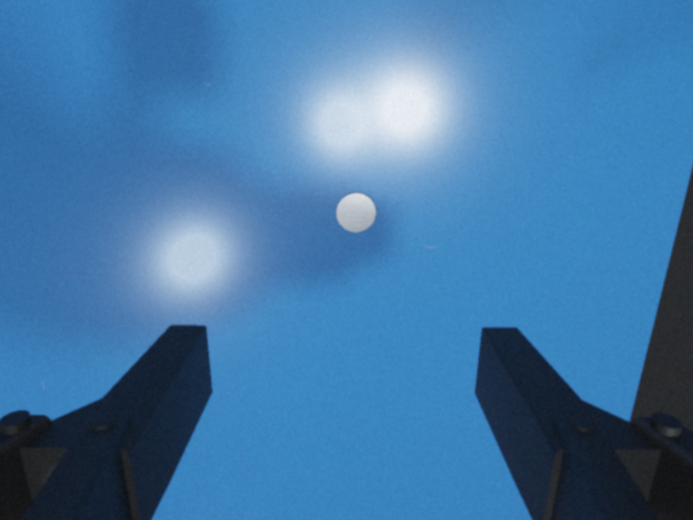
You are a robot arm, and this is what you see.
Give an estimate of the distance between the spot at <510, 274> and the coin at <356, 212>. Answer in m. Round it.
In the real scene, the spot at <510, 274> and the coin at <356, 212> are separated by 0.11 m, point to point.

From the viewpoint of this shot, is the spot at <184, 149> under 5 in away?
no

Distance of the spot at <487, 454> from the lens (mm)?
The estimated depth of the spot at <487, 454> from the camera is 354 mm.

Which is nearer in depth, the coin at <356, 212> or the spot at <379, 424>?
Of the spot at <379, 424> and the coin at <356, 212>, the one nearer the lens is the coin at <356, 212>.

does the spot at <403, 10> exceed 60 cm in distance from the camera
no

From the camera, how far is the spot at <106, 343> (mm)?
The z-distance from the camera to the spot at <106, 343> is 316 mm.

